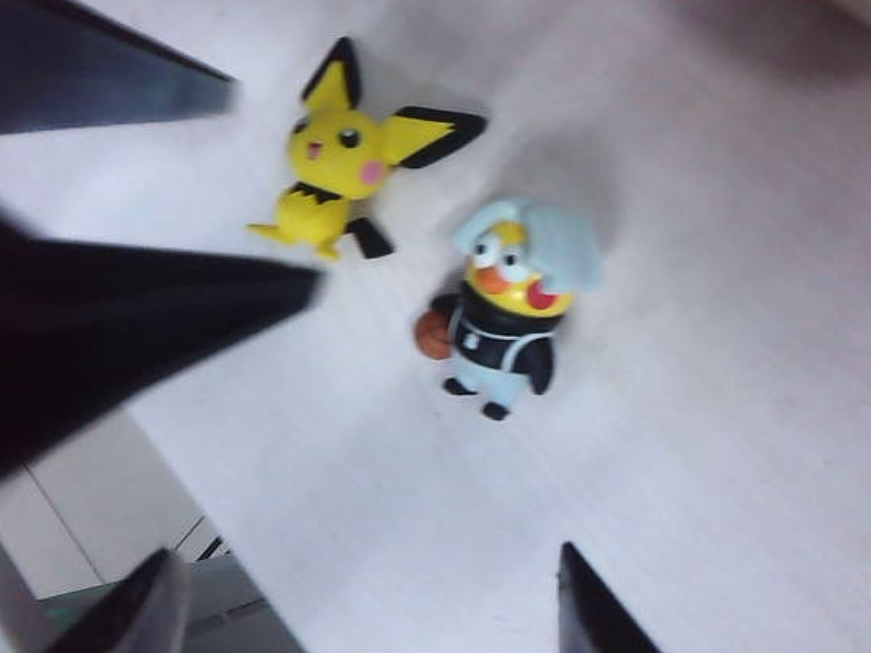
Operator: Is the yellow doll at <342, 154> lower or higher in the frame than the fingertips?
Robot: higher
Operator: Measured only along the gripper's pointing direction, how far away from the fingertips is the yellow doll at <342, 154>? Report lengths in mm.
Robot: 142 mm
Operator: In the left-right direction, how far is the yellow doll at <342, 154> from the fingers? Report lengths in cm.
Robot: left by 2.4 cm
